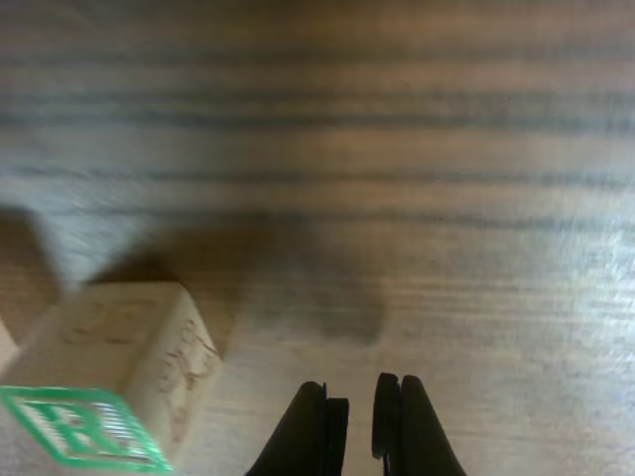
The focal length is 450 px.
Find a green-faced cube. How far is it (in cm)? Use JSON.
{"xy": [102, 387], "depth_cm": 8.4}
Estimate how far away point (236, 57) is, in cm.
7.3
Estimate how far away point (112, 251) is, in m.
0.10
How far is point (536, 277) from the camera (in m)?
0.09
